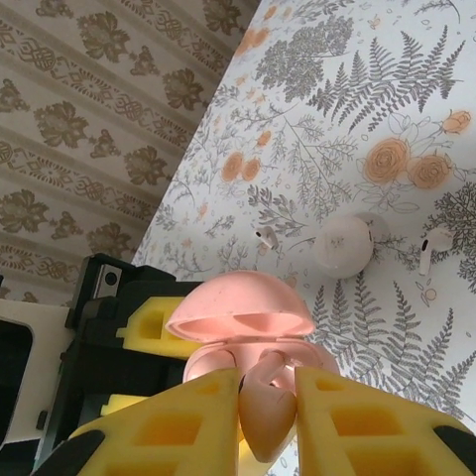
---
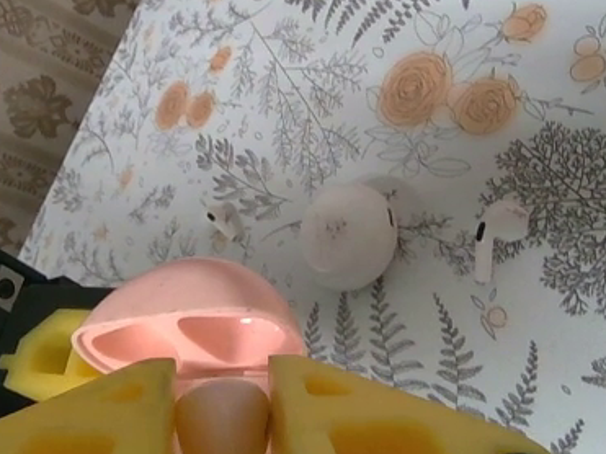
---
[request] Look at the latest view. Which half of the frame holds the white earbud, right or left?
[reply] Right
